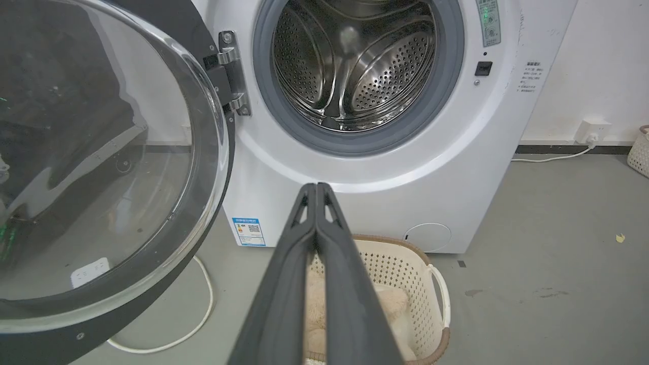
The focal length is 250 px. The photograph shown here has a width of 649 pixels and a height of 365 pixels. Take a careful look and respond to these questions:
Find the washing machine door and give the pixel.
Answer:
(101, 152)

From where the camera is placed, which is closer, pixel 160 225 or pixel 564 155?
pixel 160 225

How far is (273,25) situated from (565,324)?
0.836m

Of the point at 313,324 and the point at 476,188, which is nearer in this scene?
the point at 313,324

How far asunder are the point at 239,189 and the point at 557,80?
3.747ft

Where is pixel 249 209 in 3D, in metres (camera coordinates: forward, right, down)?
(0.594, -0.174, 0.079)

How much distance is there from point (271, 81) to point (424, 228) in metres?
0.466

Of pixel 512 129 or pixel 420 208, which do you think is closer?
pixel 512 129

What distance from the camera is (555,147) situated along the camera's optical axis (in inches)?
38.96

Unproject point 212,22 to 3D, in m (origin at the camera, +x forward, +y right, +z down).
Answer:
(0.380, -0.171, -0.242)

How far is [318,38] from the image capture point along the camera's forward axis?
678 mm

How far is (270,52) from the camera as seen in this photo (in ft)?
1.328

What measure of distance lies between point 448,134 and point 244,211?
1.557 ft

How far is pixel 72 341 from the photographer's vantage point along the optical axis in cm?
25.6

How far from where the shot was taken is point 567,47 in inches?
30.93

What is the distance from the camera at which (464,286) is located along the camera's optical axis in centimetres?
59.7

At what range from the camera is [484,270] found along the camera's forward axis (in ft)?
2.055

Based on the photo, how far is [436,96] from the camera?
0.421m
